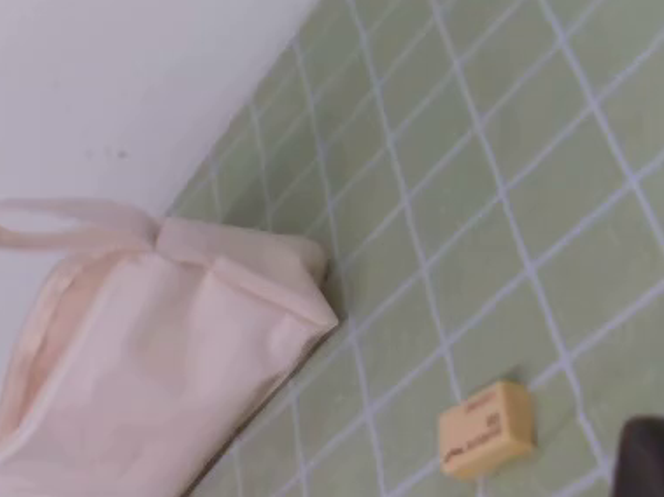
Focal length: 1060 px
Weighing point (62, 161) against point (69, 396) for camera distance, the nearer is point (69, 396).
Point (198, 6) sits 598 millimetres from the camera.
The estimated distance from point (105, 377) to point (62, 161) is 237 millimetres.
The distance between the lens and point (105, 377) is 455 millimetres.
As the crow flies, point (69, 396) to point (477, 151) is 202 millimetres.
